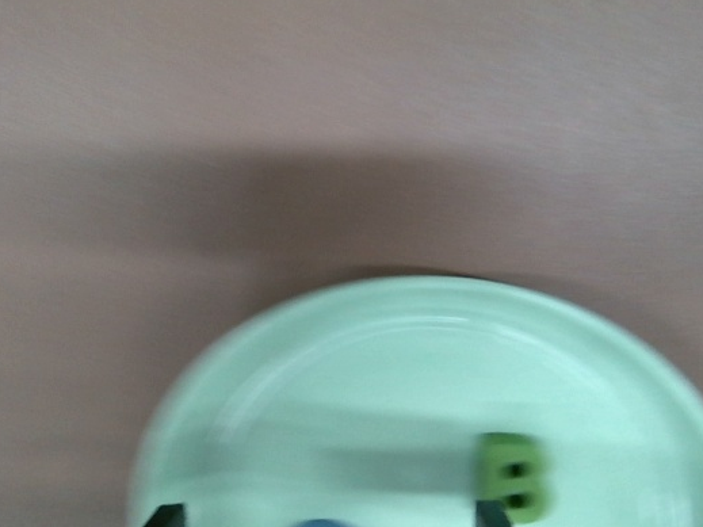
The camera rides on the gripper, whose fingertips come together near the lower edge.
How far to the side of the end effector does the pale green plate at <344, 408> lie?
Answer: Right: 0.4cm
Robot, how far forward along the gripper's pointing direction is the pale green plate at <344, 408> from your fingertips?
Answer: 2.0cm
